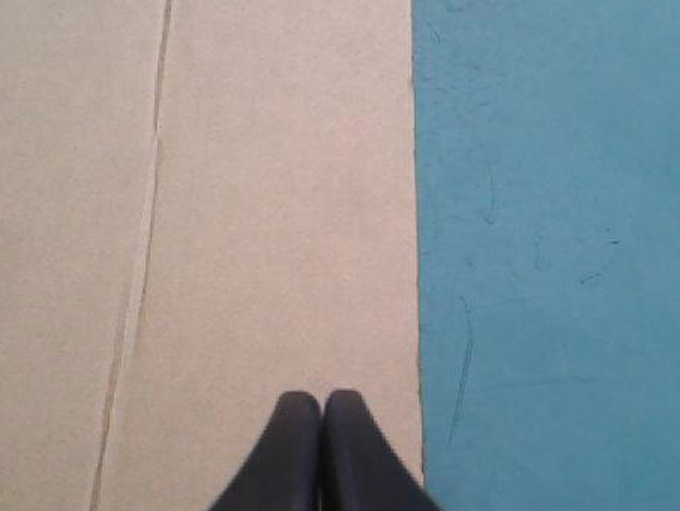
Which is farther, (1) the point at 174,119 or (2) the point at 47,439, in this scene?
(1) the point at 174,119

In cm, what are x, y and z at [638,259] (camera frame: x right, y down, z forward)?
(10.3, 0.1, 26.2)

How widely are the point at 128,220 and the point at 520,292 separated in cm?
14.2

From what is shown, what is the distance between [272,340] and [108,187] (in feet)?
0.29

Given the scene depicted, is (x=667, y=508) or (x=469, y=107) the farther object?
(x=469, y=107)

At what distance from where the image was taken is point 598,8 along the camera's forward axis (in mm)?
306

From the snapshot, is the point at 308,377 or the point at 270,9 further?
the point at 270,9

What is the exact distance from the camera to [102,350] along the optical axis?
0.818 ft

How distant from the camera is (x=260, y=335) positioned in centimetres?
25.2

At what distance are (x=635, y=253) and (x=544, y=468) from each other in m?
0.08

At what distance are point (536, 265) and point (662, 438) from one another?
6.7 cm

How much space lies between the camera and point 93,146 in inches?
11.14

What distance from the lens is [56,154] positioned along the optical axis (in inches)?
11.09

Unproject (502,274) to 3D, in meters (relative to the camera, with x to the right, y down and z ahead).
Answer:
(0.056, 0.006, 0.260)

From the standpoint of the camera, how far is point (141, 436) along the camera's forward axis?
23.8cm

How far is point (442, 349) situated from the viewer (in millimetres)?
250

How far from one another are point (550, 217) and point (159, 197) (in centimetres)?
14.2

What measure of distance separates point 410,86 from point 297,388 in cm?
12.8

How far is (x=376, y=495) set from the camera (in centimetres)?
8.7

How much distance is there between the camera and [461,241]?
0.871 feet

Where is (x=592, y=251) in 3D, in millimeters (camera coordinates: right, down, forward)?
(87, -1, 263)
